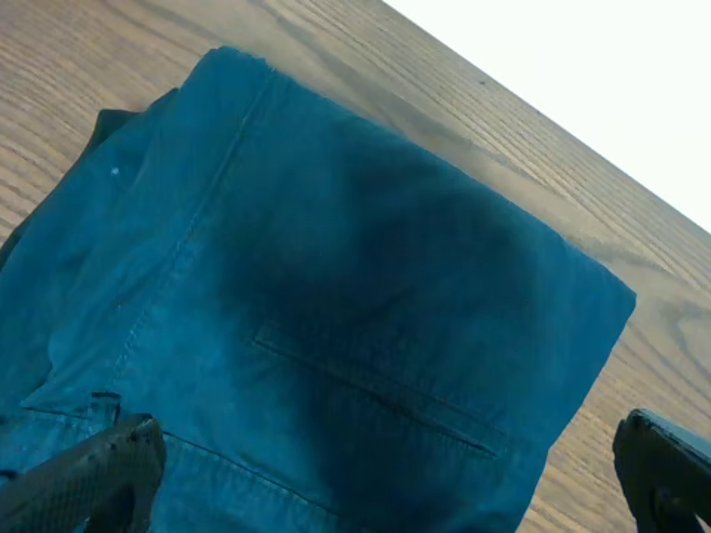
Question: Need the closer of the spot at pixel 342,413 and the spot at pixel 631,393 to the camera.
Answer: the spot at pixel 342,413

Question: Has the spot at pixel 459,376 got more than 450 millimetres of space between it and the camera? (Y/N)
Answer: N

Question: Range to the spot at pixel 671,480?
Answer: 74 millimetres

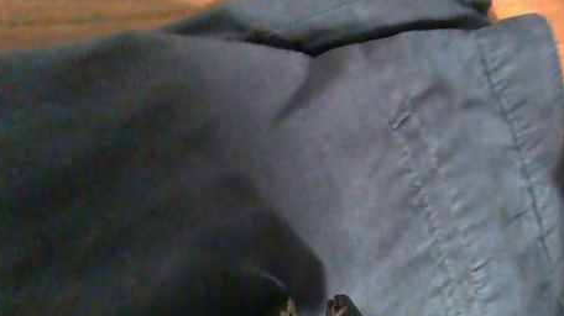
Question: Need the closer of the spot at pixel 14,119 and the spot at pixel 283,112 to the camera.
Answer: the spot at pixel 14,119

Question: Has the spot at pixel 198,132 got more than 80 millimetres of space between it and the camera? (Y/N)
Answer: Y

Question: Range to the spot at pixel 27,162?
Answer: 106 millimetres

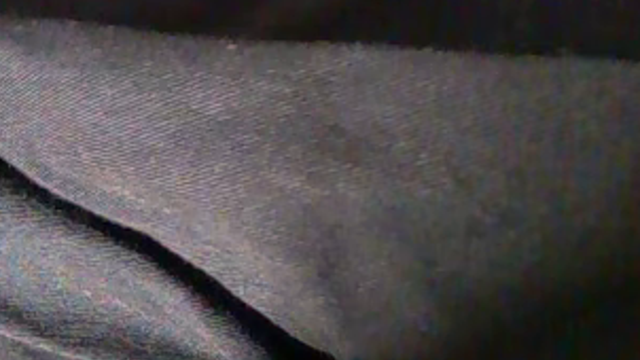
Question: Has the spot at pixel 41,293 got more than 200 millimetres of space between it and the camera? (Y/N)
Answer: N

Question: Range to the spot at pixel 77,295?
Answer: 104 millimetres

